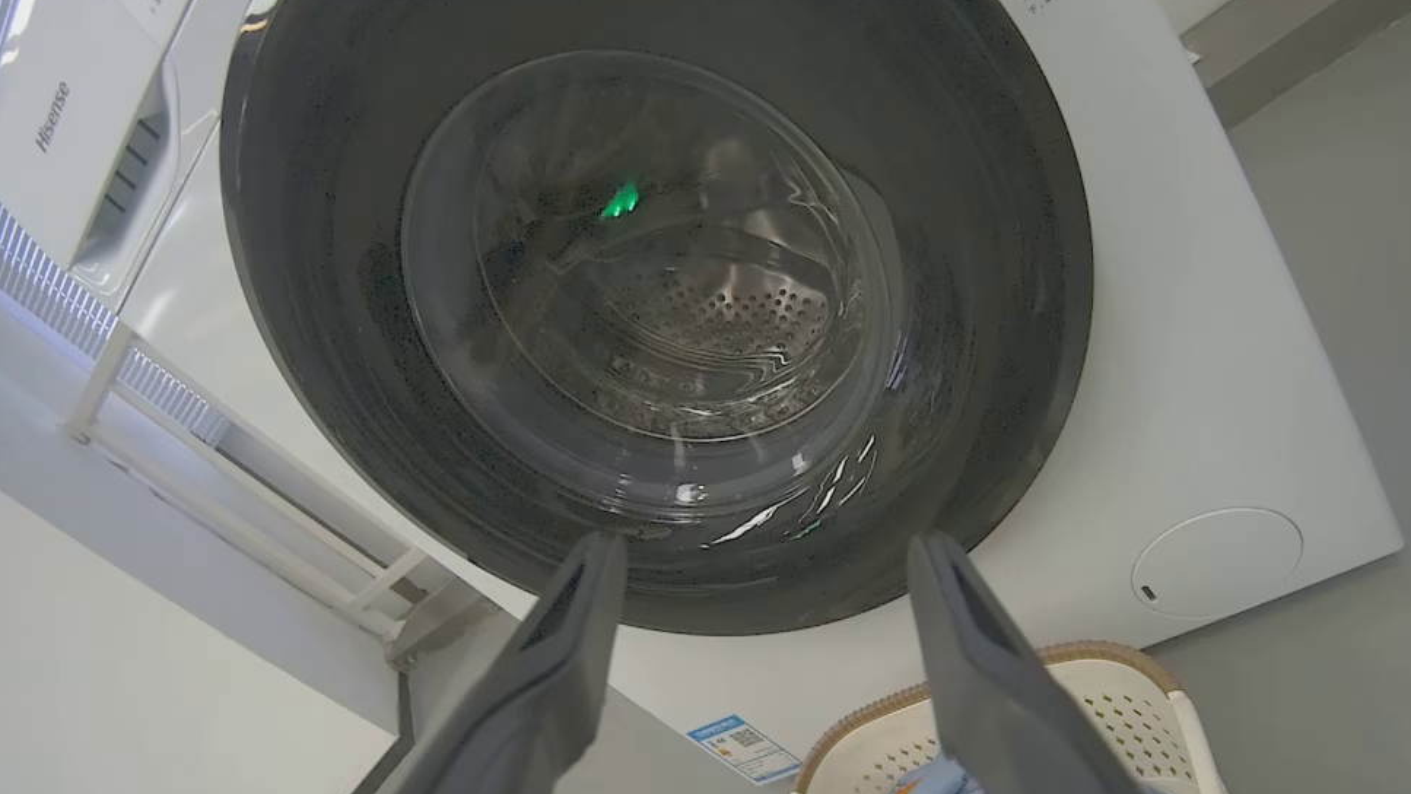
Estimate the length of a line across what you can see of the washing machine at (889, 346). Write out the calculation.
Real size ~ 68.7 cm
Edges: (151, 346), (1321, 346)
Size in the image = 1321 - 151 = 1170 px
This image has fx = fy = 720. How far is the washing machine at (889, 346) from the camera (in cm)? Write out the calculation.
Depth = focal length * real size / size in the image = 720 * 68.7 / 1170 = 42.3 cm
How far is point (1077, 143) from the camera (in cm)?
32.0
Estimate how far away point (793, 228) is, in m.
0.389
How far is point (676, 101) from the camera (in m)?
0.334
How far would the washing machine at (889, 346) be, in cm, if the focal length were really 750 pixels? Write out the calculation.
Depth = focal length * real size / size in the image = 750 * 68.7 / 1170 = 44.0 cm
